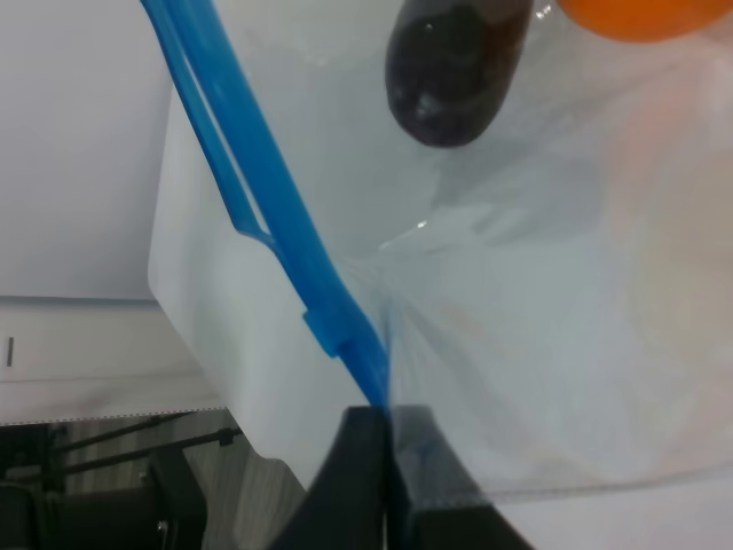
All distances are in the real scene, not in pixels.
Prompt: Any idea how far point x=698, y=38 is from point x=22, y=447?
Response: 3291mm

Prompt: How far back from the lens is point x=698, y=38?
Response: 257mm

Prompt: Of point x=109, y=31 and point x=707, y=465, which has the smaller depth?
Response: point x=707, y=465

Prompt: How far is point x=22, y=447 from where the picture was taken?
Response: 3013mm

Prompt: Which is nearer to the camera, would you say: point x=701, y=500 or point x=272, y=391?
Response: point x=701, y=500

